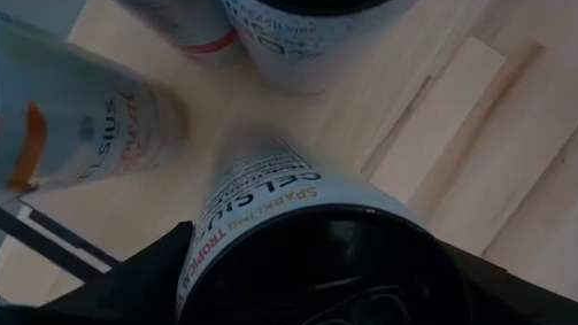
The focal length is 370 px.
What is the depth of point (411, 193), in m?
0.372
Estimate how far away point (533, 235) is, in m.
0.370
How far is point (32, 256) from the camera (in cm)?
39.8
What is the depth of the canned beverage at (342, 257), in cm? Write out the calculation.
Physical size: about 5.3 cm
Opposite edges: (187, 257), (448, 257)
Apparent size = 448 - 187 = 261 px
Distance from the camera = focal length * physical size / apparent size = 370 * 5.3 / 261 = 7.5 cm
